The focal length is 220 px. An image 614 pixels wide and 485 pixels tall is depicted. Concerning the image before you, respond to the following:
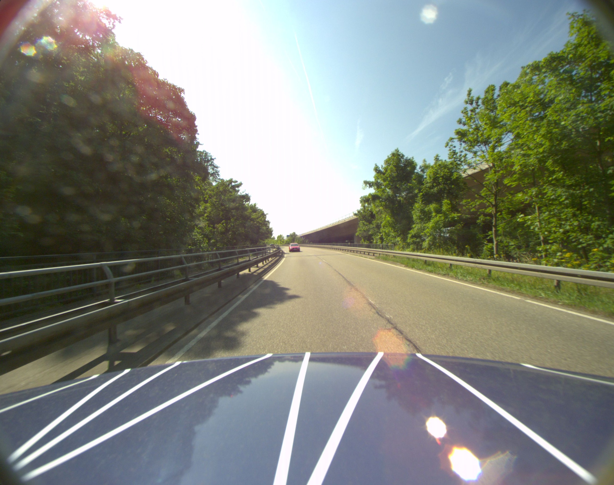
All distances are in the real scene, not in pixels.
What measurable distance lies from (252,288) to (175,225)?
38.8ft

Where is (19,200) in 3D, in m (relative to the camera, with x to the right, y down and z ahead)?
(-20.75, -3.16, 15.48)

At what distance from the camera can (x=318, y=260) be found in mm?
12627

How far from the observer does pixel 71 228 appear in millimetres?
9498

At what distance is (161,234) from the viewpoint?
15035 mm

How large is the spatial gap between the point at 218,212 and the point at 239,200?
3.23m

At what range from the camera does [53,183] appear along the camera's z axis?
888cm

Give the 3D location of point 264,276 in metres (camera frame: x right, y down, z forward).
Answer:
(-2.15, 1.55, 10.59)

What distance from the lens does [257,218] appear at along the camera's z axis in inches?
1390

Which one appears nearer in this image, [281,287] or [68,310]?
[68,310]

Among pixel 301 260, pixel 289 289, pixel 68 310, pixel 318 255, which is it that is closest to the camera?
pixel 68 310

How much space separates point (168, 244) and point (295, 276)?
37.7 feet

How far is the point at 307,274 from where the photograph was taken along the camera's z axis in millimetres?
11090

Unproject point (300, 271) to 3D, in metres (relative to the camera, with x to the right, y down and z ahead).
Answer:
(-0.42, 1.51, 12.45)

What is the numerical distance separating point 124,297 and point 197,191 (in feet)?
34.0

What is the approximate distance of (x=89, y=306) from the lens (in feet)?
17.5

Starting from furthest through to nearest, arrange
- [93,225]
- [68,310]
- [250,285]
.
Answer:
1. [93,225]
2. [250,285]
3. [68,310]

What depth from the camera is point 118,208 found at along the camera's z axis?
1233cm

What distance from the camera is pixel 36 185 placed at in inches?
358

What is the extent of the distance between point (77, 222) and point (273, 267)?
31.9 feet

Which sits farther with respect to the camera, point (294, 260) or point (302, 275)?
point (294, 260)

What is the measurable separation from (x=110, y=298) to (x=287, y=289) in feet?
16.8

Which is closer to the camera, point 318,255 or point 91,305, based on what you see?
point 91,305
